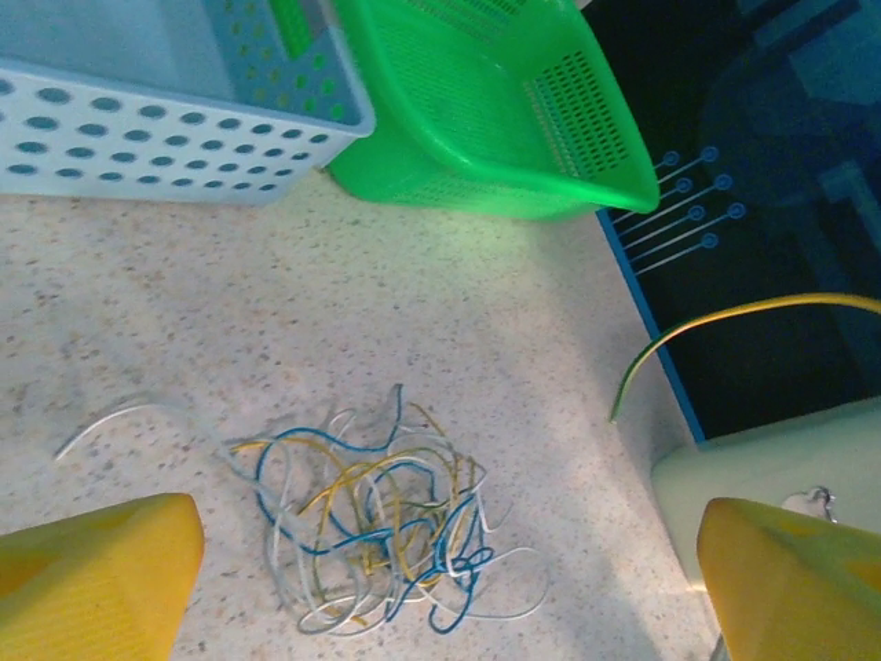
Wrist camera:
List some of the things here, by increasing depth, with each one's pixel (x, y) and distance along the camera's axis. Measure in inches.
1. light blue plastic basket: [147, 99]; 7.1 in
2. green plastic basket: [510, 108]; 22.1 in

